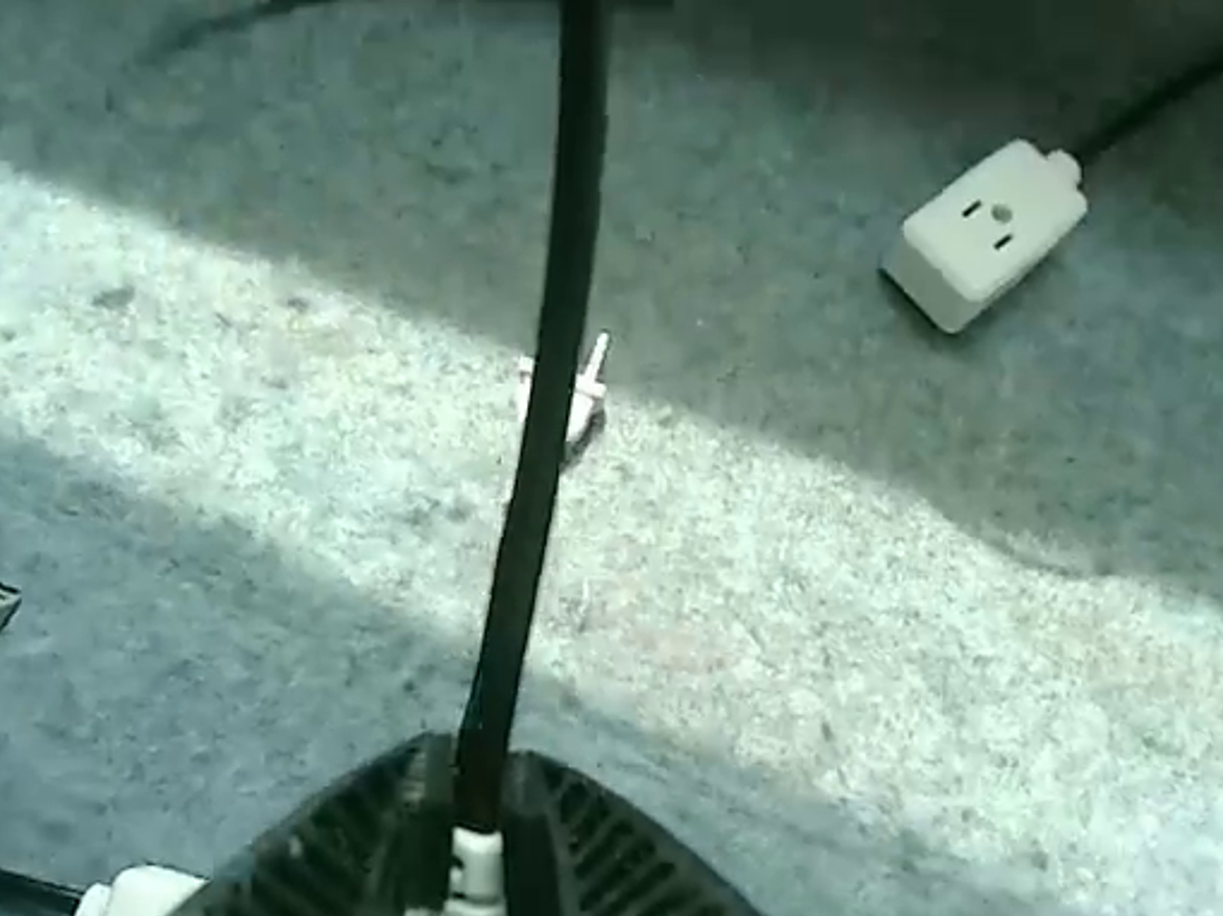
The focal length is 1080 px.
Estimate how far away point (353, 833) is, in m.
0.110
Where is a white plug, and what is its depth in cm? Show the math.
Pixel: (965, 250)
Opposite edges: (909, 296), (1070, 159)
Span in pixels = √((1070 - 909)² + (296 - 159)²) = 211 px
True span ≈ 5.8 cm
Distance from the camera = focal length · true span / span in pixels = 1080 · 5.8 / 211 = 29.7 cm
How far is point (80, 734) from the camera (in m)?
0.275
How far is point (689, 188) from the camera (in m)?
0.312
